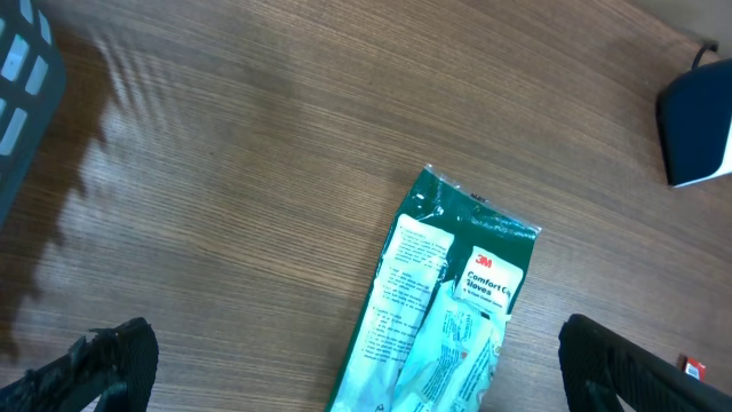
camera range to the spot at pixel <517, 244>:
0.34 metres
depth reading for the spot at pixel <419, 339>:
0.29 metres
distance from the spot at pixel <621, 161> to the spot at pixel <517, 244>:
0.16 metres
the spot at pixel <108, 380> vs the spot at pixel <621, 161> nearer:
the spot at pixel <108, 380>
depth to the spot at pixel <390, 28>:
0.32 metres
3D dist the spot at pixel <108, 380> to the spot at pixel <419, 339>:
0.25 metres
